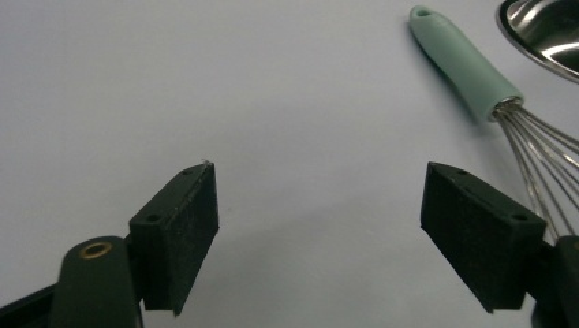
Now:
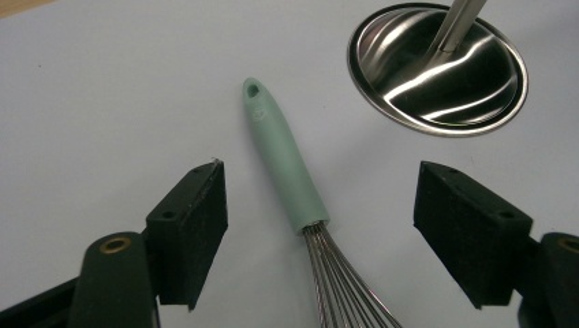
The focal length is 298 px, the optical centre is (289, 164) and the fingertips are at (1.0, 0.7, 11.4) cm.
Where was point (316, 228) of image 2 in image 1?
[505, 108]
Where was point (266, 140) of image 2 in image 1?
[445, 42]
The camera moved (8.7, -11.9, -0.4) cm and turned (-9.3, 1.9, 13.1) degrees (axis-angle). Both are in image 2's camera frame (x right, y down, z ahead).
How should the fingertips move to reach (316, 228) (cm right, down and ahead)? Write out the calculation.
Same point in image 1: (505, 108)
Lens distortion: small
Corrected for the turn = (505, 108) rotated by (9.3, -1.9, -13.1) degrees = (478, 9)
Parallax in y = 9 - 228 = -219 px
Pixels from centre = 9 - 164 = -155 px
Depth = (focal length · move down - pixels from centre · move ahead) / parallax = (298 · (-11.9) - (-155) · (-0.4)) / (-219) = (-3546.2 - 62) / (-219) = -3608.2 / (-219) = 16.5 cm
Right of the camera = (x - centre x) · depth / focal length = (316 - 289) · 16.5 / 298 = 1.5 cm
Down from the camera = (y - centre y) · depth / focal length = (228 - 164) · 16.5 / 298 = 3.5 cm
Offset = (right, down, depth) - fingertips = (1.5, 3.5, 16.5) - (1.0, 0.7, 11.4) = (0.5, 2.8, 5.1) cm
Between the fingers? no
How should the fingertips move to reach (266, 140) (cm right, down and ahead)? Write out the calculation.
Same point in image 1: (445, 42)
Lens distortion: small
Corrected for the turn = (445, 42) rotated by (9.3, -1.9, -13.1) degrees = (407, -51)
Parallax in y = -51 - 140 = -191 px
Pixels from centre = -51 - 164 = -215 px
Depth = (focal length · move down - pixels from centre · move ahead) / parallax = (298 · (-11.9) - (-215) · (-0.4)) / (-191) = (-3546.2 - 86) / (-191) = -3632.2 / (-191) = 19.0 cm
Right of the camera = (x - centre x) · depth / focal length = (266 - 289) · 19.0 / 298 = -1.5 cm
Down from the camera = (y - centre y) · depth / focal length = (140 - 164) · 19.0 / 298 = -1.5 cm
Offset = (right, down, depth) - fingertips = (-1.5, -1.5, 19.0) - (1.0, 0.7, 11.4) = (-2.5, -2.2, 7.6) cm
Between the fingers? no
